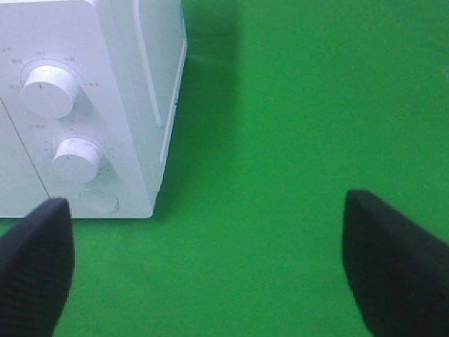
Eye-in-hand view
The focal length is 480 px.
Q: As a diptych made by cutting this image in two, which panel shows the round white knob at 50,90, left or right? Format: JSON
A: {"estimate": "left"}
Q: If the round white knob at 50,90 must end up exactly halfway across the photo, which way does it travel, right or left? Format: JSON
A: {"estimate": "right"}
